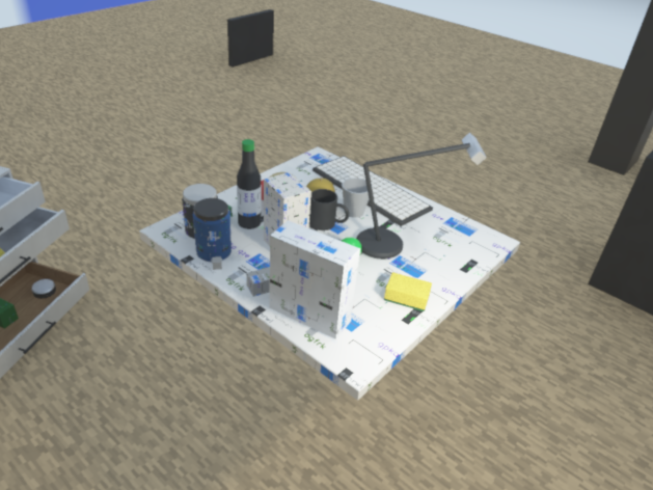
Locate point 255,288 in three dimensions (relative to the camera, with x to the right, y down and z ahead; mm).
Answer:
(-154, 94, 1234)

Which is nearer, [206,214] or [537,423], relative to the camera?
[206,214]

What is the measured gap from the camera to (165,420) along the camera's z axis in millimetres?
1819

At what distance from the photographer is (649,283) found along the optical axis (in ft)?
7.685

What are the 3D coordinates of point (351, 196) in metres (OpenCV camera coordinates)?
(0.063, -0.125, 1.473)

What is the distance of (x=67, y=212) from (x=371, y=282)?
1.939 metres

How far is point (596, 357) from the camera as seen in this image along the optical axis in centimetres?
218.0

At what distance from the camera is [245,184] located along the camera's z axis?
4.482ft

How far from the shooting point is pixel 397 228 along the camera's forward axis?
149.3 centimetres

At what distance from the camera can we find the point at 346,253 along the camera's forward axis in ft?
3.525

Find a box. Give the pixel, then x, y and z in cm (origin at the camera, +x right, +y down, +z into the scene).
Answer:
[313,278], at (-2.7, 6.6, 110.5)

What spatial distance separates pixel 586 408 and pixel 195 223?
59.58 inches

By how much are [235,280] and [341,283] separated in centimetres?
31.6

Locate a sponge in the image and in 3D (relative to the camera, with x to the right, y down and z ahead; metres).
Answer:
(408, 292), at (0.177, 0.102, 1.236)

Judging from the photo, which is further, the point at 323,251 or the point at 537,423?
the point at 537,423

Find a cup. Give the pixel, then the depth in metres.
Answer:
(353,199), 1.478 metres

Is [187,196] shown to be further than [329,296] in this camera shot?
Yes

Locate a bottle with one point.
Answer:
(248,188)

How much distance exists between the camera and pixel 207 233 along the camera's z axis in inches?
50.11

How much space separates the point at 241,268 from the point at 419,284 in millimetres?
411

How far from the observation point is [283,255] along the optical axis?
1115mm
